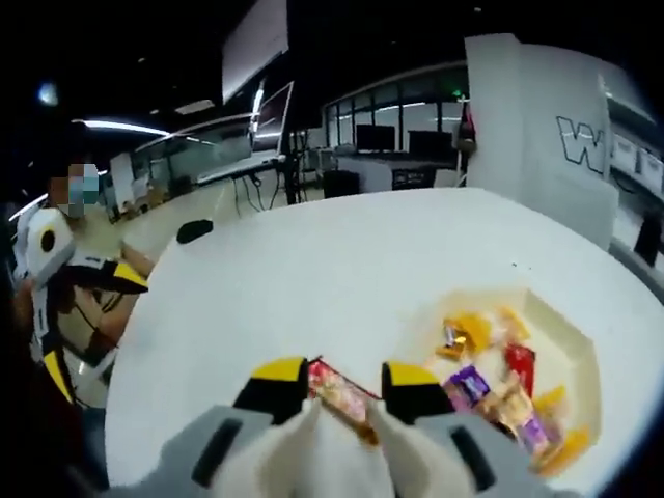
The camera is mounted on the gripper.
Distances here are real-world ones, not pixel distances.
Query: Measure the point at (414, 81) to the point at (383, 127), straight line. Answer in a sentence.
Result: The real-world distance between the point at (414, 81) and the point at (383, 127) is approximately 62.2 inches.
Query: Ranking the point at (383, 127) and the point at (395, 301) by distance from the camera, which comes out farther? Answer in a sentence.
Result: Of the point at (383, 127) and the point at (395, 301), the one farther from the camera is the point at (383, 127).
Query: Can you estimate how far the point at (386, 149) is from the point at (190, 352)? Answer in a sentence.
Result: The straight-line distance between the point at (190, 352) and the point at (386, 149) is 109.3 inches.
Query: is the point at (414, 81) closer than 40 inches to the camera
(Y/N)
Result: N
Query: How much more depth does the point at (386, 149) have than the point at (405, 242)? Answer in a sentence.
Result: Behind the point at (405, 242), at a greater camera distance, sits the point at (386, 149), by 80.9 inches.
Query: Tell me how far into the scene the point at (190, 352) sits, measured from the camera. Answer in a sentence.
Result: The distance between the lens and the point at (190, 352) is 6.6 inches.
